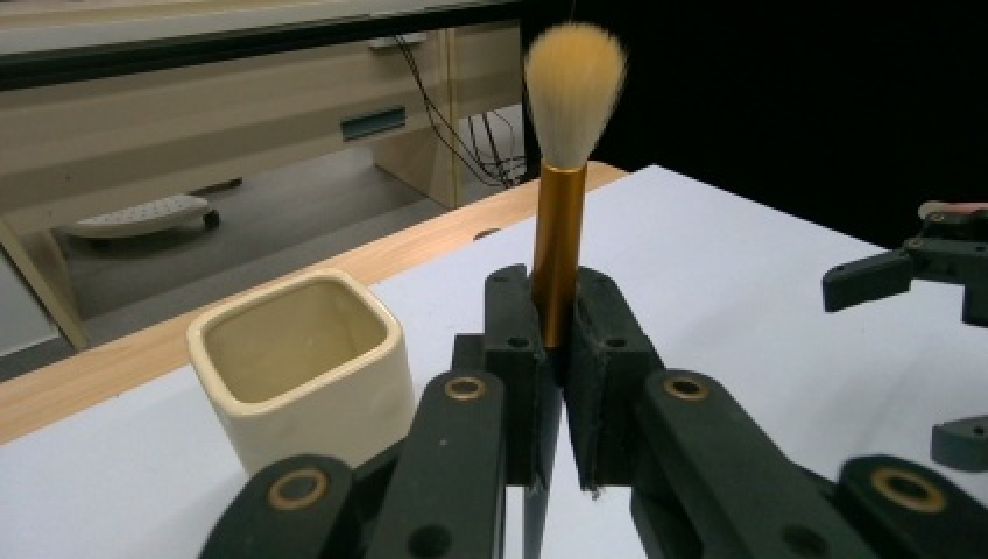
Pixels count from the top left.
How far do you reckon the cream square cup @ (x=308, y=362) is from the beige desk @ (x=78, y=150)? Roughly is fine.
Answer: about 118 centimeters
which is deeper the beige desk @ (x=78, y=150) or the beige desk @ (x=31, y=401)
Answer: the beige desk @ (x=78, y=150)
